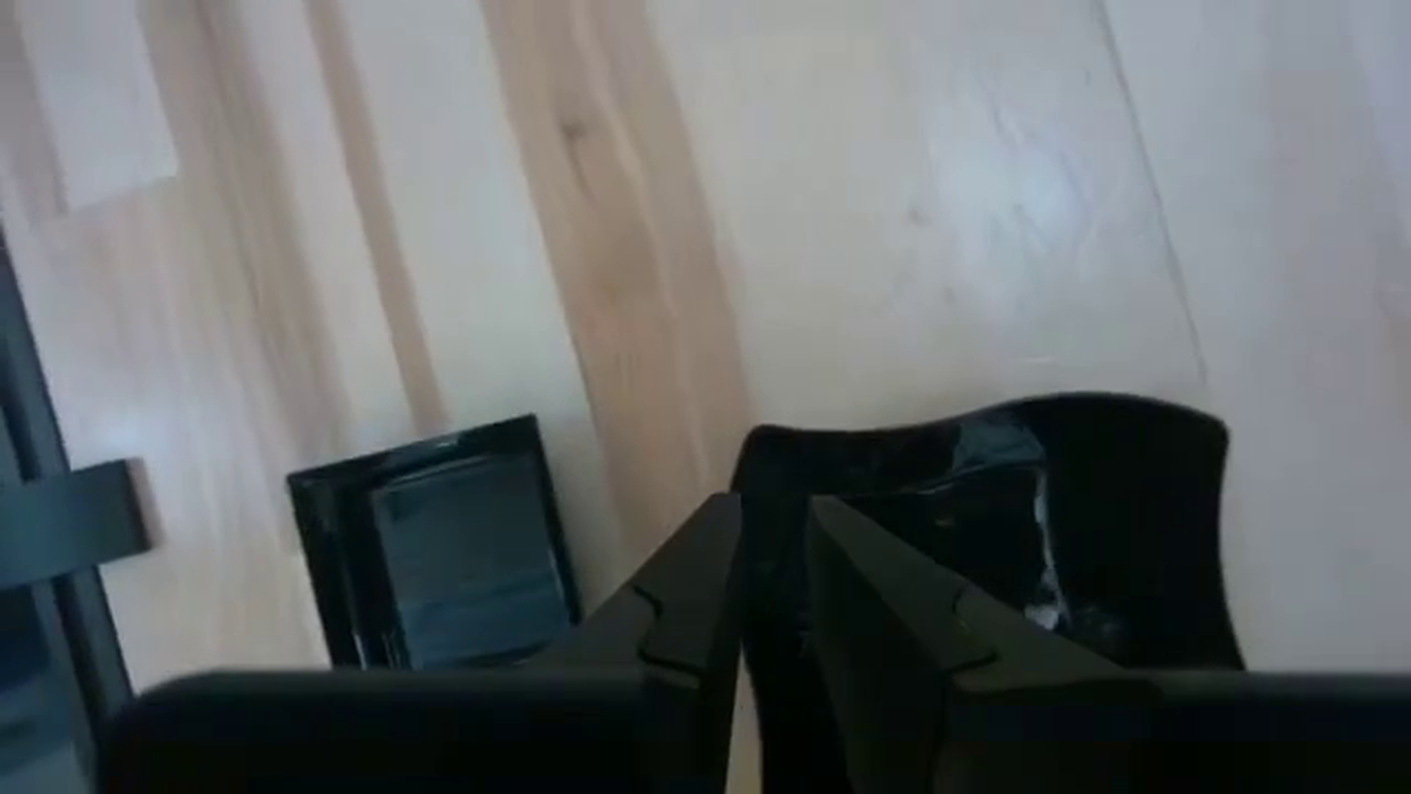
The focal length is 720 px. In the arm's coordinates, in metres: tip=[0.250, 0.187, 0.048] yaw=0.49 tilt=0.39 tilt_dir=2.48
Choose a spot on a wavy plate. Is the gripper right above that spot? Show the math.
Wavy plate: pixel (1059, 530)
Where the gripper would land: (785, 499)
Gap right in the picture ≈ 0.050 m
Gap up in the picture ≈ -0.005 m
Picture right, in the arm's axes = (cos(yaw), sin(yaw)) = (cos(0.49), sin(0.49)) = (0.882, 0.471)
Picture up, in the arm's axes = (-sin(yaw), cos(yaw)) = (-0.471, 0.882)
Move = gap right × picture right + gap up × picture up = 0.050 × (0.882, 0.471) + (-0.005) × (-0.471, 0.882) = (0.046, 0.019) m
Target = tip + move = (0.250, 0.187) + (0.046, 0.019) = (0.296, 0.206) m
Distance to move = √(0.046² + 0.019²) = 0.050 m
Lined up (within 0.02 m)? 0.050 ≥ 0.02, so no
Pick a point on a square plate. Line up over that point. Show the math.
Square plate: pixel (431, 541)
Where the gripper would land: (785, 499)
Gap right in the picture ≈ -0.083 m
Gap up in the picture ≈ -0.016 m
Picture right, in the arm's axes = (cos(yaw), sin(yaw)) = (cos(0.49), sin(0.49)) = (0.882, 0.471)
Picture up, in the arm's axes = (-sin(yaw), cos(yaw)) = (-0.471, 0.882)
Move = gap right × picture right + gap up × picture up = -0.083 × (0.882, 0.471) + (-0.016) × (-0.471, 0.882) = (-0.066, -0.053) m
Target = tip + move = (0.250, 0.187) + (-0.066, -0.053) = (0.184, 0.134) m
Distance to move = √((-0.066)² + (-0.053)²) = 0.085 m
Lined up before moving (within 0.02 m)? 0.085 ≥ 0.02, so no
